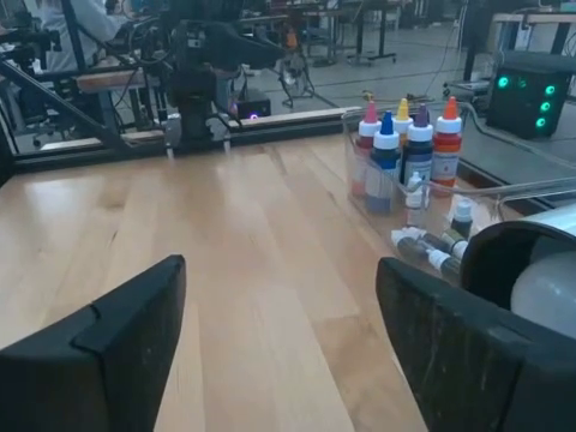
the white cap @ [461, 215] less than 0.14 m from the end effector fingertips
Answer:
Nope.
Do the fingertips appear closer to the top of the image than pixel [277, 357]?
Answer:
Yep.
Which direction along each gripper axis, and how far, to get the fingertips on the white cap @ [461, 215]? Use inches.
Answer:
Shift 8.0 in to the right, 3.1 in down and 10.3 in forward.
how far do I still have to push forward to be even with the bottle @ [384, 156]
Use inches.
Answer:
Estimated 13.3 in.
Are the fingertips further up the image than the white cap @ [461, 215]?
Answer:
Nope.
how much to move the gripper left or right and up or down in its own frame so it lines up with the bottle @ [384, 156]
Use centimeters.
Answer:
To center the bottle @ [384, 156] on the tool axis, the gripper moves 14.7 cm to the right and 3.5 cm down.
